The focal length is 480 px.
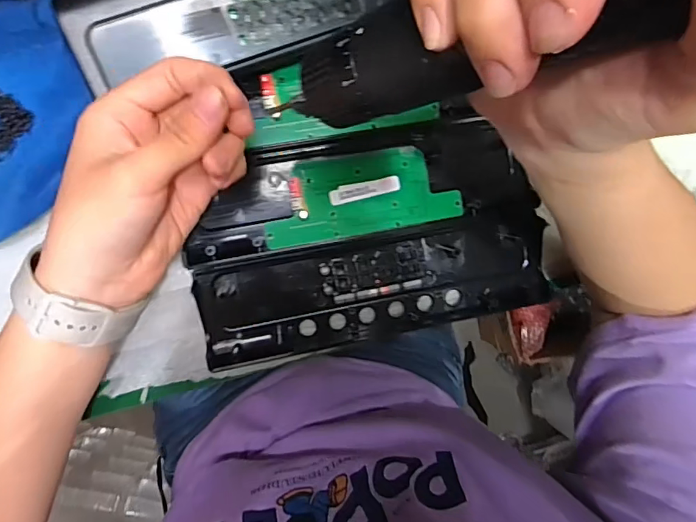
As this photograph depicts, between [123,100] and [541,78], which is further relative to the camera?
[123,100]

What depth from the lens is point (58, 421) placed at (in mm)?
265

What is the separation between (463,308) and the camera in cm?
35.4

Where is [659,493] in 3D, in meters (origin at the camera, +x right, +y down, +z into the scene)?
(0.150, 0.112, 0.232)

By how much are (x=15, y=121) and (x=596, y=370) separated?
1.321 ft

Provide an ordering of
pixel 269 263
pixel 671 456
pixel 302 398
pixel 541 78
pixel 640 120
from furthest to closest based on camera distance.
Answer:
pixel 302 398 → pixel 269 263 → pixel 671 456 → pixel 541 78 → pixel 640 120

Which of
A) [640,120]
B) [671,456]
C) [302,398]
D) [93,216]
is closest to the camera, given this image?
[640,120]

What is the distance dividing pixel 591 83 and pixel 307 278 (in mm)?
237

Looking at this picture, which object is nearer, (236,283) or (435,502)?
(435,502)

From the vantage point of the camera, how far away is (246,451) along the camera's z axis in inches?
16.91

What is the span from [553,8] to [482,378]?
48.25 inches

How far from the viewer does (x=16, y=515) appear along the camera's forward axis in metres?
0.288

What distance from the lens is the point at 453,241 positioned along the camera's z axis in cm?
34.9

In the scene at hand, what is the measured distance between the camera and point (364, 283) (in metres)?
0.345

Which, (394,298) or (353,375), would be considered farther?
(353,375)

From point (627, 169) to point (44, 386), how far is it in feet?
0.923

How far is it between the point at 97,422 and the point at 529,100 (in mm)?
1168

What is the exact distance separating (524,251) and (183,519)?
305mm

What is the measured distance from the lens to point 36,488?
0.292 metres

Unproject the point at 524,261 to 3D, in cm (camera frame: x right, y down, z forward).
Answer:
(13.1, 0.1, 36.0)

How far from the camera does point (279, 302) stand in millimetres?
341

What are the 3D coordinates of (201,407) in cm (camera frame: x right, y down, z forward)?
(-16.1, 16.1, 52.6)

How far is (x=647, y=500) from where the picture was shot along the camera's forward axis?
9.20 inches
